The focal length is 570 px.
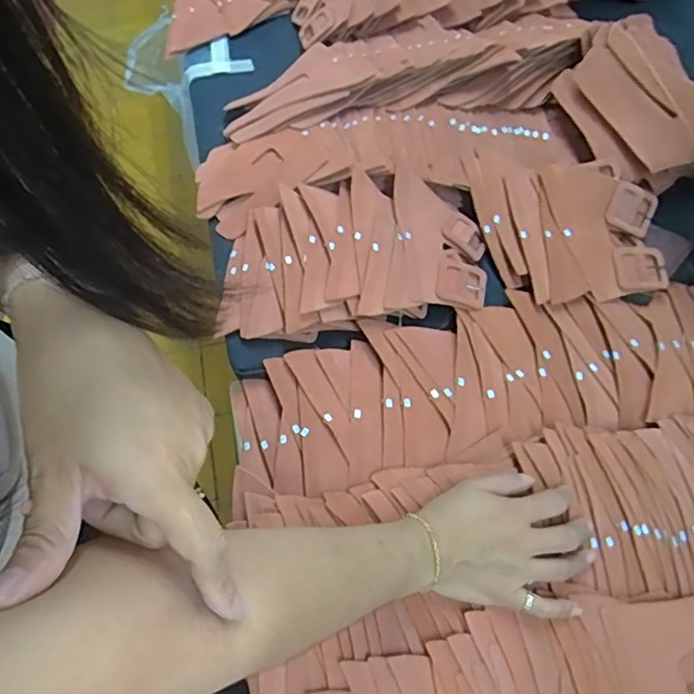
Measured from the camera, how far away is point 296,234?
0.581 m

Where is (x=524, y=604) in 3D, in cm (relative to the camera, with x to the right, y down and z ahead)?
(13.6, 19.8, 43.2)

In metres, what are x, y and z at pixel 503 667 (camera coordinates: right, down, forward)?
(0.121, 0.247, 0.432)

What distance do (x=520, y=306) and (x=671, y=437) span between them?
0.180m

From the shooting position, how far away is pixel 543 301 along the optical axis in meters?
0.568

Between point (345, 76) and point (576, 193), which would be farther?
point (345, 76)

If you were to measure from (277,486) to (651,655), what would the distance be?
33.0 centimetres

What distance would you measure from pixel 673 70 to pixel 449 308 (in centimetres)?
36.6

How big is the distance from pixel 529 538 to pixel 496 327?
0.210 meters

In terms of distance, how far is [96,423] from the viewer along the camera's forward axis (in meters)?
0.218

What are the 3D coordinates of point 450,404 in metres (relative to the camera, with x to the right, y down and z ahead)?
(0.096, 0.053, 0.527)

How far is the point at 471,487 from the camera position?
0.459 m

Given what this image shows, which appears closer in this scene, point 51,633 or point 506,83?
point 51,633

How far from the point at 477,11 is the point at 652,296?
435 mm

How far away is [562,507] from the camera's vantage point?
448 millimetres

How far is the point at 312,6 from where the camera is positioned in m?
0.783

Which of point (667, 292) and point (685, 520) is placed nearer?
point (685, 520)

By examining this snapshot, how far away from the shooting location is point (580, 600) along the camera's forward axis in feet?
1.464

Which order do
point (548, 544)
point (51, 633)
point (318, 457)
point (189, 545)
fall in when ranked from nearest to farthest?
point (51, 633) < point (189, 545) < point (548, 544) < point (318, 457)

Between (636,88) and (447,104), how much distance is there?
0.199 m

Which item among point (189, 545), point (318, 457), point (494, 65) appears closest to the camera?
point (189, 545)

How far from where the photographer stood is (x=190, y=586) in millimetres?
243

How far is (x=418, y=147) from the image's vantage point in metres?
0.623
